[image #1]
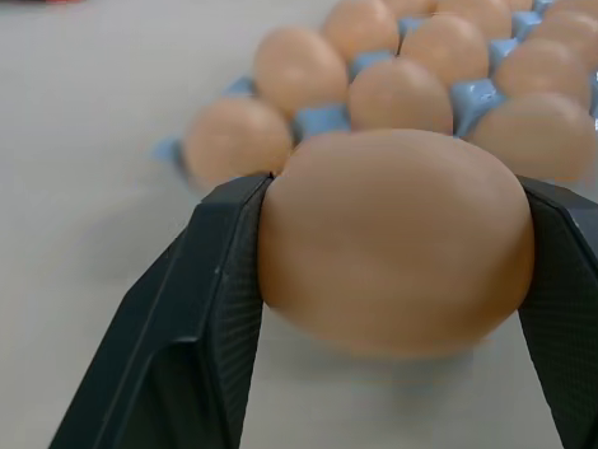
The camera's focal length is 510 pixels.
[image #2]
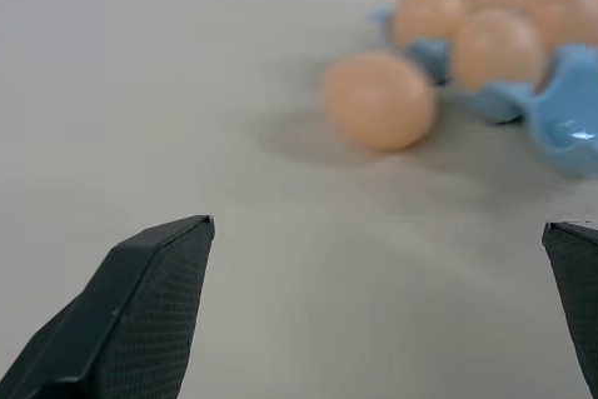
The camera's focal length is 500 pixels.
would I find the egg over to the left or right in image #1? right
